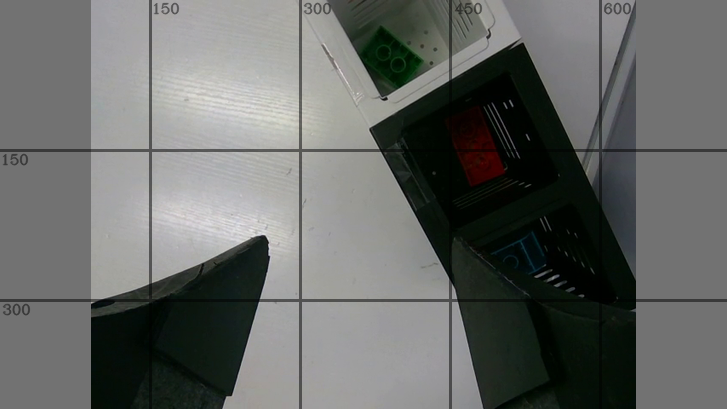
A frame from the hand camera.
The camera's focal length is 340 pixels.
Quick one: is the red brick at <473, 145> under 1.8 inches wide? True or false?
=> True
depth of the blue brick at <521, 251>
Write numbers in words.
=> Eleven inches
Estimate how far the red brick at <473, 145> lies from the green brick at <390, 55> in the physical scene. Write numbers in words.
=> Four inches
